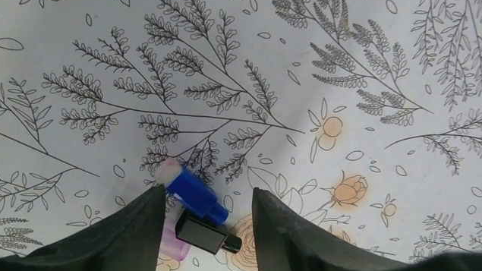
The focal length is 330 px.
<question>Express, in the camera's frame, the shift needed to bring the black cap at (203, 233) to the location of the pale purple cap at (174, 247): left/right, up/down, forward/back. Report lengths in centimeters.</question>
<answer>Left by 1.4 cm, then down by 0.7 cm, then forward by 0.1 cm</answer>
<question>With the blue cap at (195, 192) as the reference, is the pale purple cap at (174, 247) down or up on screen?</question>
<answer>Down</answer>
